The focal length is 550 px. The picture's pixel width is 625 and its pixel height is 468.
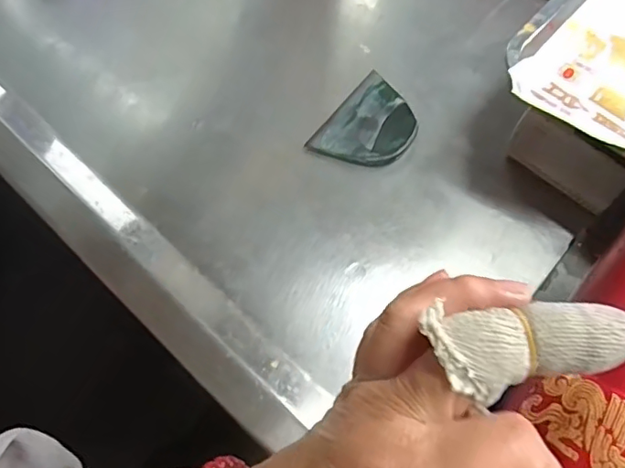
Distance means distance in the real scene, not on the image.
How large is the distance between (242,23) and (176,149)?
183 millimetres

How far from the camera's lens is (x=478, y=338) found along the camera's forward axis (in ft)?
0.54

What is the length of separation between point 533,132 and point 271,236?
186 mm

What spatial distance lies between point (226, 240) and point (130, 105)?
0.39 m

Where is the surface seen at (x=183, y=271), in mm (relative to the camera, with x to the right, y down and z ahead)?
(-78, 23, 343)

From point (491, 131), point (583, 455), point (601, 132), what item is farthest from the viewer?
point (491, 131)

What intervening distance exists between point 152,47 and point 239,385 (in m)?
0.48

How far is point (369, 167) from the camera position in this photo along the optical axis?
381 millimetres

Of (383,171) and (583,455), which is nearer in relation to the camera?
(583,455)

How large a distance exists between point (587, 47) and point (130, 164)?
1.794ft

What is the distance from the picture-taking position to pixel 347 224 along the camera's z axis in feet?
1.20

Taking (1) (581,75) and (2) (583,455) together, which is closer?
(2) (583,455)

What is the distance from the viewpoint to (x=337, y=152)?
1.265 feet

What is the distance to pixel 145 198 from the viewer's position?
29.44 inches

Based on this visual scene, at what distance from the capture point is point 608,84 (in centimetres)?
35.9

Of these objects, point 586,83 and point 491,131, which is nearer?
point 586,83

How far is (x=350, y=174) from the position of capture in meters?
0.38

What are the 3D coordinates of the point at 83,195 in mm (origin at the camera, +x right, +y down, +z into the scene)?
(-144, -25, 358)

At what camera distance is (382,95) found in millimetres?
407

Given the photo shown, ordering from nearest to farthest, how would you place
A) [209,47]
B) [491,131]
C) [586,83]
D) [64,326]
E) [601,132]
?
[601,132], [586,83], [491,131], [209,47], [64,326]

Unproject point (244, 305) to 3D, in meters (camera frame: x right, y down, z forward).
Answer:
(-0.041, 0.043, 0.337)

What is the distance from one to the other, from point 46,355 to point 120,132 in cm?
53.1

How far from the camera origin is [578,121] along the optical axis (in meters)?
0.31
